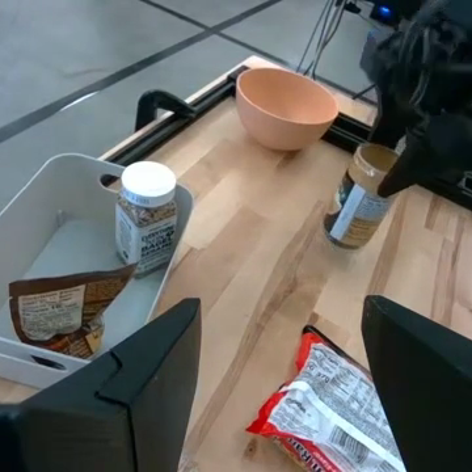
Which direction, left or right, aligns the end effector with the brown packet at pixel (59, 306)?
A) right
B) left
B) left
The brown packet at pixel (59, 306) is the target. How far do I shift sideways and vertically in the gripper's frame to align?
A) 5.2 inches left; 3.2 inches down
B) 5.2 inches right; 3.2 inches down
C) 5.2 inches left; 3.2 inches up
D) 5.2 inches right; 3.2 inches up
A) 5.2 inches left; 3.2 inches down
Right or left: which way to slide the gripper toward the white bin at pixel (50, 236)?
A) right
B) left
B) left
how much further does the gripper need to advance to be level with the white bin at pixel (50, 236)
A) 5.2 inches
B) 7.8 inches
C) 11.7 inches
C) 11.7 inches
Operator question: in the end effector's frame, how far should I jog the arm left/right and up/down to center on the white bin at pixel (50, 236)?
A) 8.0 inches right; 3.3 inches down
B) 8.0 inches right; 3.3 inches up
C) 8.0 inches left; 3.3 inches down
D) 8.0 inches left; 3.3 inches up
C) 8.0 inches left; 3.3 inches down
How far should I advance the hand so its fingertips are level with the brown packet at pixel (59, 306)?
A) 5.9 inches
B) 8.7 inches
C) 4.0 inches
A) 5.9 inches
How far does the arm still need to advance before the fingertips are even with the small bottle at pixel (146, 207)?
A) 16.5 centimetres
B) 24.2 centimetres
B) 24.2 centimetres
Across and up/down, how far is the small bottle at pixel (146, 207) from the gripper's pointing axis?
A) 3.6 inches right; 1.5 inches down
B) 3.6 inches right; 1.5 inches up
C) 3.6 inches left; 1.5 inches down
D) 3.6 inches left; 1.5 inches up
C) 3.6 inches left; 1.5 inches down
